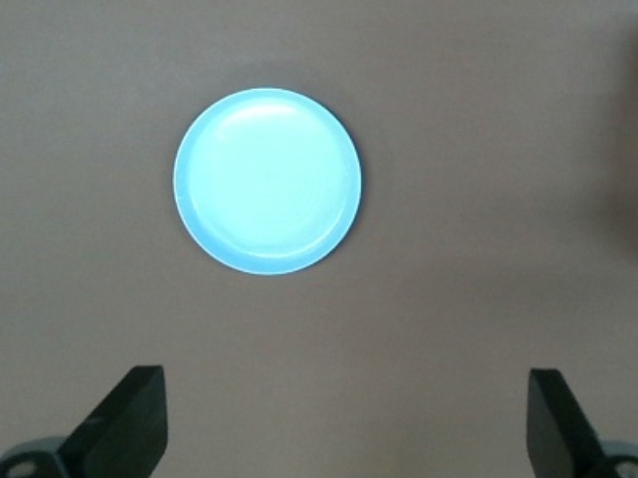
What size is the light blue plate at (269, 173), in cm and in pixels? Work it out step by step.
True span ≈ 18.5 cm
Opposite edges: (174, 182), (360, 182)
Span in the image = 360 − 174 = 186 px
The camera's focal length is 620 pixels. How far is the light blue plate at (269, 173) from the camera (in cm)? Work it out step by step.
Distance = focal length × true span / span in the image = 620 × 18.5 / 186 = 61.7 cm
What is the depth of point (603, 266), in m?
0.64
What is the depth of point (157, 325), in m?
0.64
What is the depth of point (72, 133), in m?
0.62
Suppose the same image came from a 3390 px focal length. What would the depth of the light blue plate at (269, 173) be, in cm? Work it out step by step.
Distance = focal length × true span / span in the image = 3390 × 18.5 / 186 = 337.2 cm
